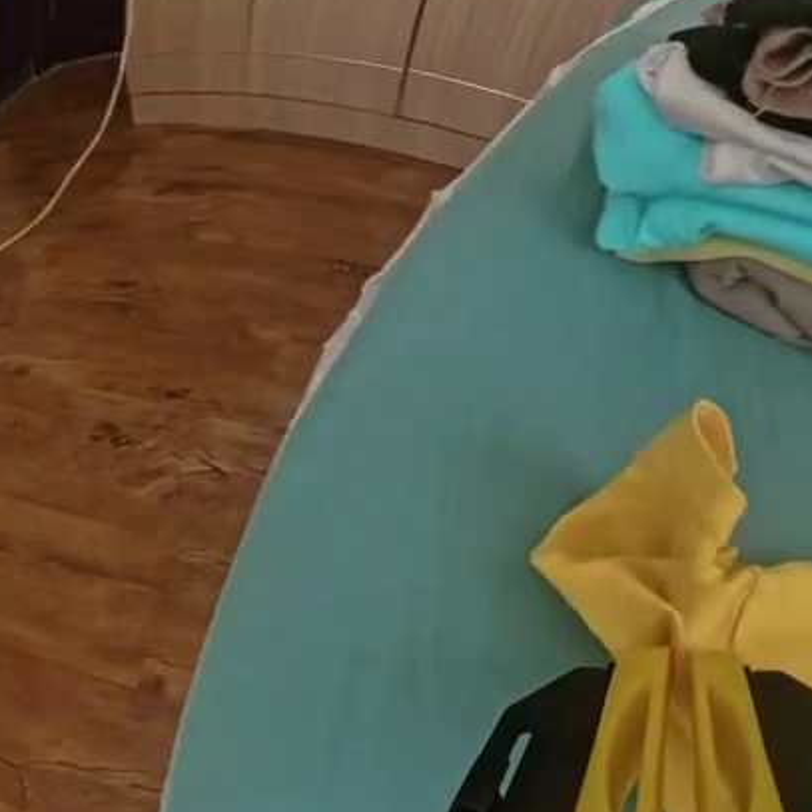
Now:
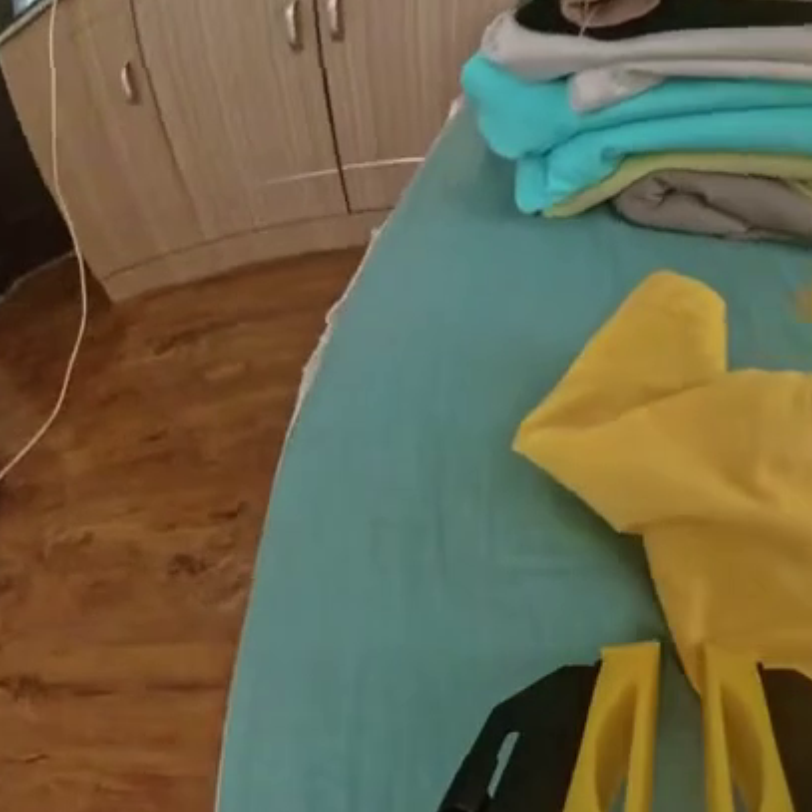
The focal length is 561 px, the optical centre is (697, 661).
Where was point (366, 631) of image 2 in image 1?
[350, 688]
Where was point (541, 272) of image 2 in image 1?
[597, 321]
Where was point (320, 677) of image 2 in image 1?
[294, 724]
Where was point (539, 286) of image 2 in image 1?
[592, 338]
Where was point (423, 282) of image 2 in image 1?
[478, 287]
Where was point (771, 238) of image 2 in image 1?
out of view
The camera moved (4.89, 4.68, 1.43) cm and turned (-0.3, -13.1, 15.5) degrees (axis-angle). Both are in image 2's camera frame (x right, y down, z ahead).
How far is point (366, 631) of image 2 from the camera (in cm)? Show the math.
In image 1: (350, 688)
Lens distortion: too large to triangulate
Depth by eye ≈ 18.8 cm
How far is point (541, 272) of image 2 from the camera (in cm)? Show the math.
In image 1: (597, 321)
Lens distortion: too large to triangulate
Depth by eye ≈ 26.8 cm
